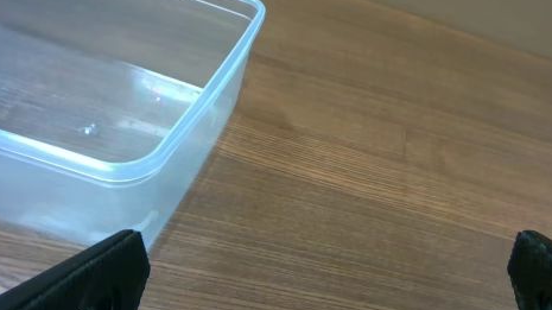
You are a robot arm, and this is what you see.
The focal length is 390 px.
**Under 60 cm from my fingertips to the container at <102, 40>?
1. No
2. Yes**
2

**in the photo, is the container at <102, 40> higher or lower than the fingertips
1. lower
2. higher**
2

